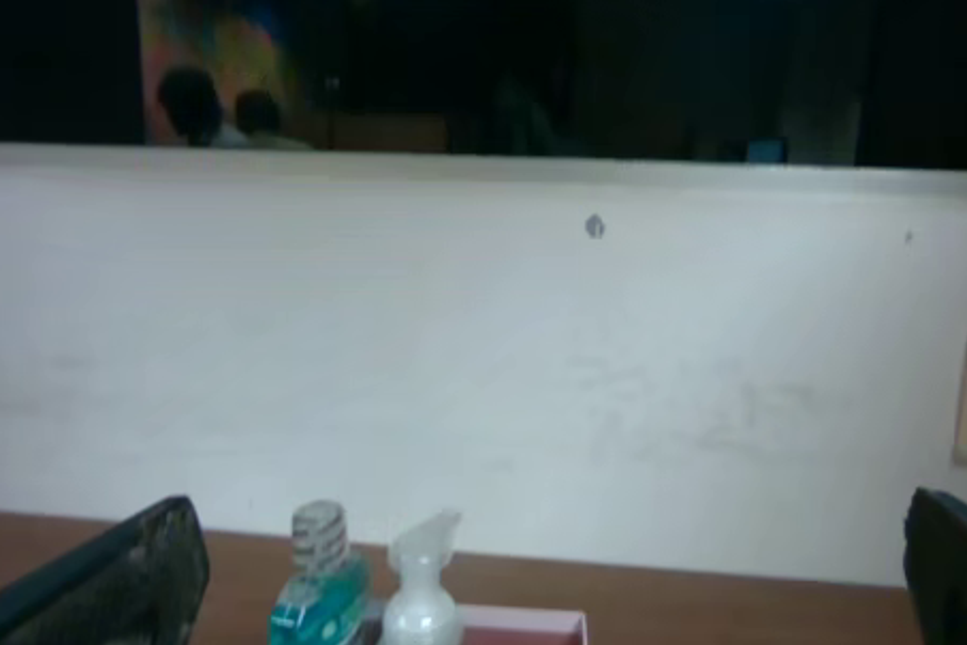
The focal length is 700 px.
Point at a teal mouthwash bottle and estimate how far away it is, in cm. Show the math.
Location: (319, 609)
Opposite edges: (290, 582), (366, 589)
Apparent size = √((366 − 290)² + (589 − 582)²) = 76 px
Actual size ≈ 4.5 cm
Depth = focal length × actual size ÷ apparent size = 700 × 4.5 ÷ 76 = 41.4 cm
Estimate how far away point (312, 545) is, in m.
0.398
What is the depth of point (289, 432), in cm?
69.4
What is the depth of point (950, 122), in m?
0.593
